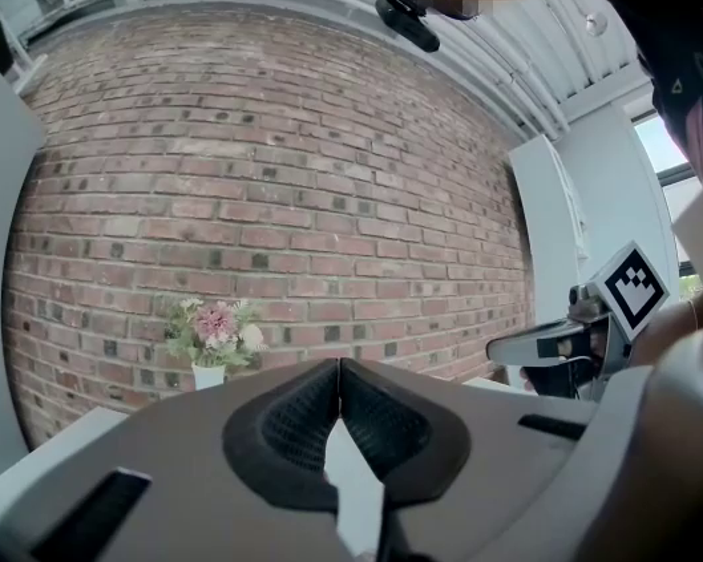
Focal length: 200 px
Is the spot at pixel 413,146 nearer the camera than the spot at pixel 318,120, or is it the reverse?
spot at pixel 318,120
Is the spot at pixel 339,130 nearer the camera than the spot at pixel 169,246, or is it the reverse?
spot at pixel 169,246
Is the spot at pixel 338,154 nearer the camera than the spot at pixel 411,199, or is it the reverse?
spot at pixel 338,154
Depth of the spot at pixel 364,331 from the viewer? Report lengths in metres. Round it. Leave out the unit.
0.56
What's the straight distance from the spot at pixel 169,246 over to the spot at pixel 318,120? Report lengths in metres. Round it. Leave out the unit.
0.59
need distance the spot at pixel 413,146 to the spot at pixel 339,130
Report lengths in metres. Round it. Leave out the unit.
0.33
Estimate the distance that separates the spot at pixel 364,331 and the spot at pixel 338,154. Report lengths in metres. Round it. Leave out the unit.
0.55
